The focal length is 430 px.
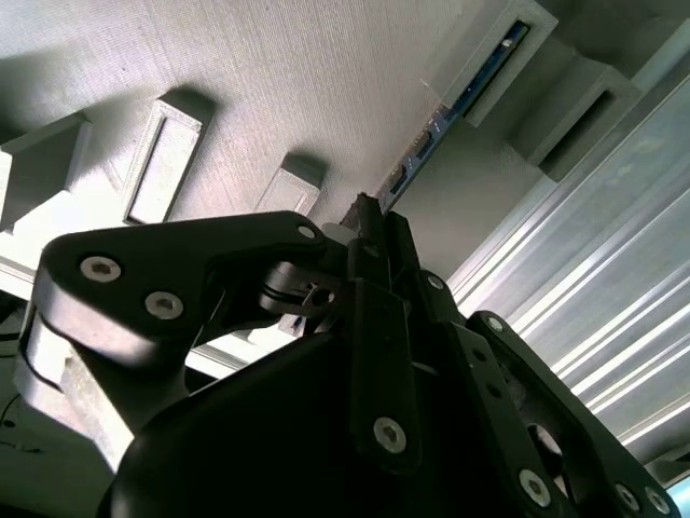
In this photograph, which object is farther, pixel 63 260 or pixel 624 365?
pixel 624 365

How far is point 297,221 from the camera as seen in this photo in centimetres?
11.9

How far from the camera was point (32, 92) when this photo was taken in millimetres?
153

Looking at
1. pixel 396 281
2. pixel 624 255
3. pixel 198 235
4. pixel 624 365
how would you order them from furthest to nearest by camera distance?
1. pixel 624 365
2. pixel 624 255
3. pixel 396 281
4. pixel 198 235

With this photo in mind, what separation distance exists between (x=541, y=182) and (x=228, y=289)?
0.445 feet

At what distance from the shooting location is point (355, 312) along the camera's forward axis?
0.091 m

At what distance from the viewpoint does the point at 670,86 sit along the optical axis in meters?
0.153

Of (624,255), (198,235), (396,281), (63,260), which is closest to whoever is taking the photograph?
(63,260)

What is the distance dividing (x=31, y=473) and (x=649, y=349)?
2.089 m

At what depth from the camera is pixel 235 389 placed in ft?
0.231

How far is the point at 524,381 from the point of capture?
0.108 m

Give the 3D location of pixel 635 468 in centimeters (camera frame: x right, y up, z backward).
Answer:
(6.3, -4.6, -9.1)

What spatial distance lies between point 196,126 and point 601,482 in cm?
14.9

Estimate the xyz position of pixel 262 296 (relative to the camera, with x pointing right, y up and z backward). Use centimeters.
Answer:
(-2.1, -1.1, -11.3)

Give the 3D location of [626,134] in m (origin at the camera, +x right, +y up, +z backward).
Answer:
(0.109, 0.047, -0.163)

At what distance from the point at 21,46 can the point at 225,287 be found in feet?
0.405

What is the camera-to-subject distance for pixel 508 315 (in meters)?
0.212

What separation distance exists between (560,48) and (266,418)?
14.7 centimetres

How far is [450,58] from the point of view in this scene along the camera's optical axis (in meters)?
0.139

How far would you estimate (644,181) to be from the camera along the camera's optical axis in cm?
17.3

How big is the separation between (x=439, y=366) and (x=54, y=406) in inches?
3.10

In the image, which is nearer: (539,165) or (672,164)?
(539,165)

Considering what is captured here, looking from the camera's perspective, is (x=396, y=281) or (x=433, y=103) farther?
(x=433, y=103)
